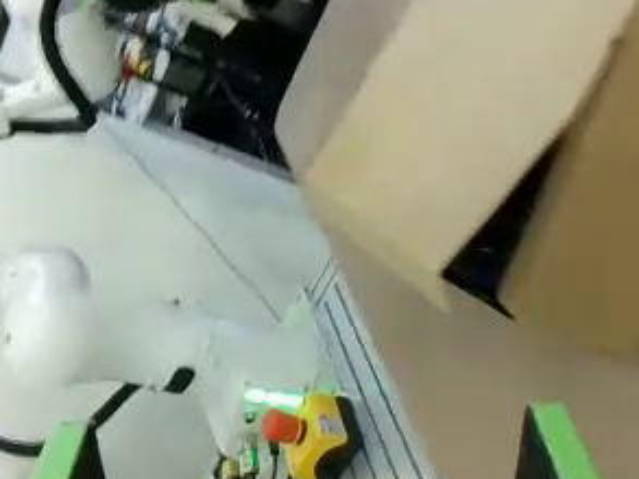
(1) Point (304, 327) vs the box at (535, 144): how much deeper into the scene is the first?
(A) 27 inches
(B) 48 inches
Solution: A
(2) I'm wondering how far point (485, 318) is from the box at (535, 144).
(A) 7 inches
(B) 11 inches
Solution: A
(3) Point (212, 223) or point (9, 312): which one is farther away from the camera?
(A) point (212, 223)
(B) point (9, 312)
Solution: A
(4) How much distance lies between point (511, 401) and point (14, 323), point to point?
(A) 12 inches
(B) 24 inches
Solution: B
